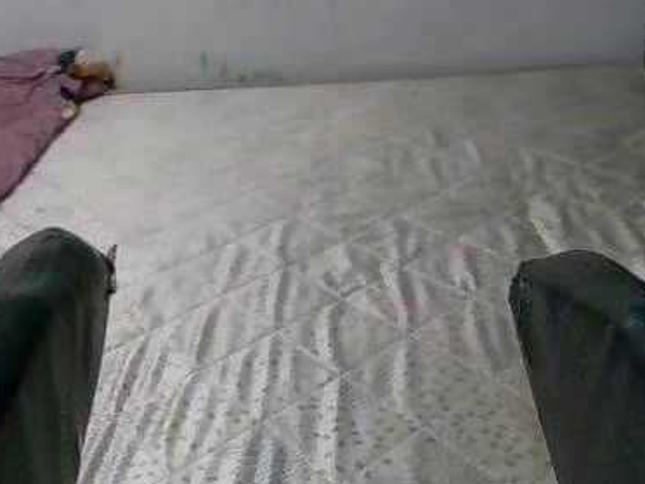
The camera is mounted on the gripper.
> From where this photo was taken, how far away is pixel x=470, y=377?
~70.5cm
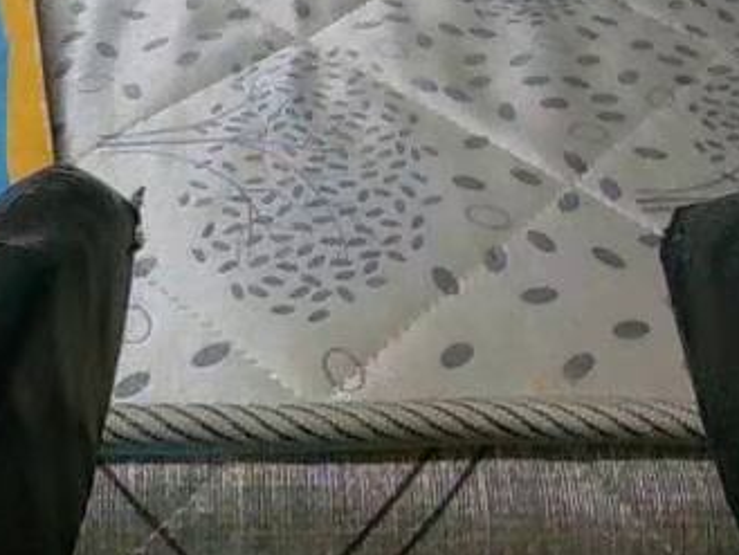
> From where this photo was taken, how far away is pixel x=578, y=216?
~24.9cm
